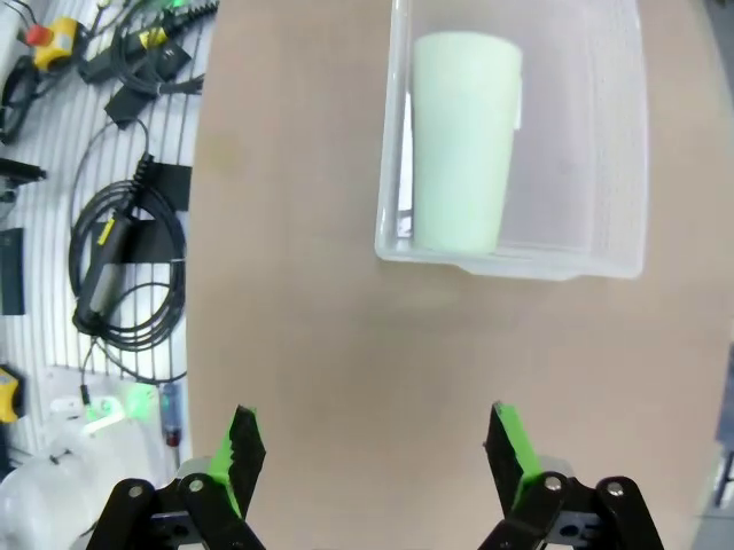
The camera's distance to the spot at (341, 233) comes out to 36.2 cm.
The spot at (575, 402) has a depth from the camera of 35.7 cm.
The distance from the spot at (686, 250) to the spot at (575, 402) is 20.1 cm.
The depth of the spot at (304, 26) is 35.9 cm.
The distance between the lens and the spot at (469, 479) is 36.3 cm.
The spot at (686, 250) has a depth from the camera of 34.8 cm.
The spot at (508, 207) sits 35.5 cm from the camera.
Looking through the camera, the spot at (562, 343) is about 35.6 cm away.
